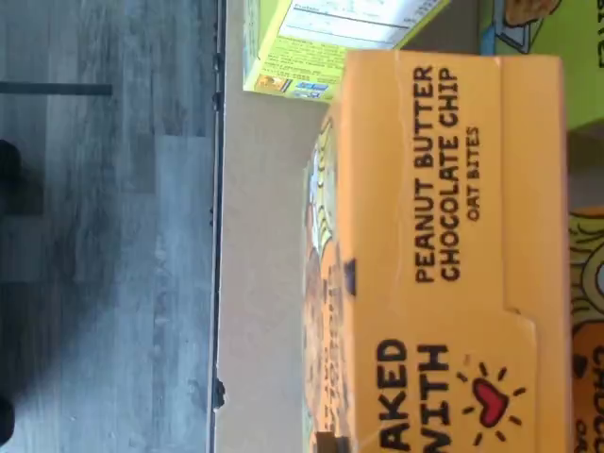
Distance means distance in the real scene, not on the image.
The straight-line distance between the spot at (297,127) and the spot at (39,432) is 33.0 inches.
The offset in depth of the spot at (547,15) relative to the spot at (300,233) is -1.5 inches.
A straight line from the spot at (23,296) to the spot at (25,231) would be 4.1 inches long.
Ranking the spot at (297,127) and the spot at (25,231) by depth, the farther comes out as the spot at (25,231).
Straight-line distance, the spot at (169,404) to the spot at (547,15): 33.7 inches.
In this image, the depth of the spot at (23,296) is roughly 35.8 inches.
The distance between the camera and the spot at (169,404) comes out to 36.8 inches.
